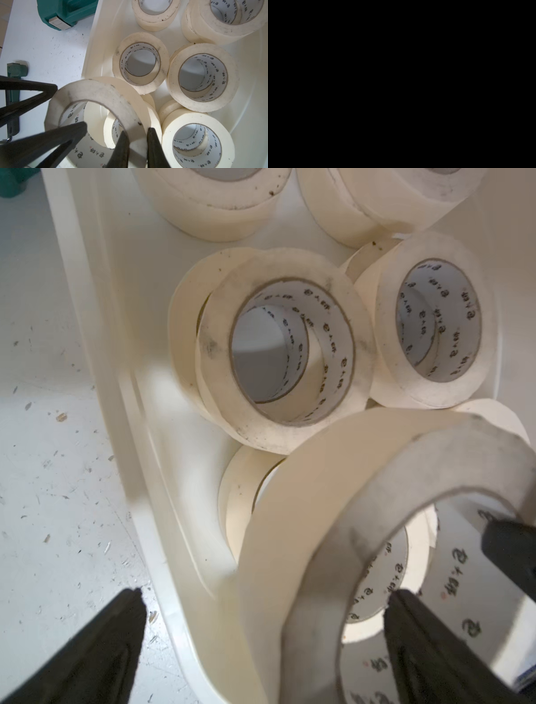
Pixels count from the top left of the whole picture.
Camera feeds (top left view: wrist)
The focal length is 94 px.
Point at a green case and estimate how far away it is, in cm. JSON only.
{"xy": [62, 13], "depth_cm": 24.9}
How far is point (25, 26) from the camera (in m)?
0.317
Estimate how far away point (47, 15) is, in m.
0.247
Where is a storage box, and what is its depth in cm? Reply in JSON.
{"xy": [92, 47], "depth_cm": 18.8}
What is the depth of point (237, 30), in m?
0.164
